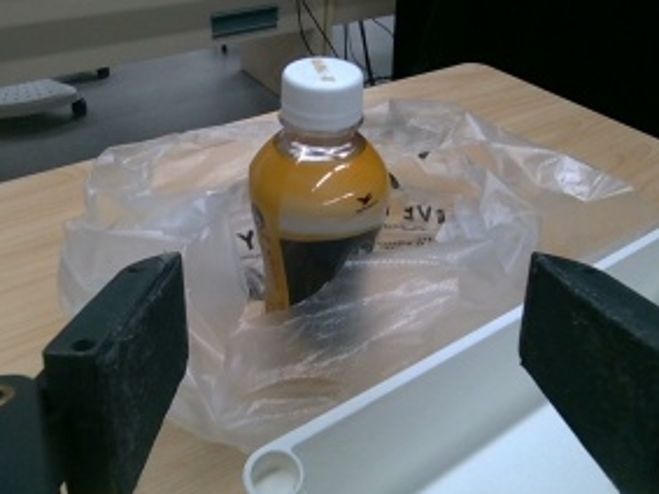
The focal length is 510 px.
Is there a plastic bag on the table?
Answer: Yes, there is.
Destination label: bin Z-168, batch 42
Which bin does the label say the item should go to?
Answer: Z-168
Please estimate how far pixel (206, 369) lies from the bottle @ (320, 180). In cm, please.
Answer: About 8.3 cm, straight-line.
I'd like the distance from the camera to pixel (322, 92). In cm, please.
Answer: Roughly 17.4 cm from the viewpoint.
How far away does pixel (459, 171) sit from the point where this was shot? In cm, please.
Answer: Roughly 35.9 cm.
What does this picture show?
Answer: A small drink with a yellow and black label stands on a crumpled clear bag on a wooden table, with two dark gripper jaws and a white tray-like object in front.
Please report the distance between the lens and pixel (206, 369). In cm, please.
Answer: Pixel (206, 369) sits about 18.9 cm away.
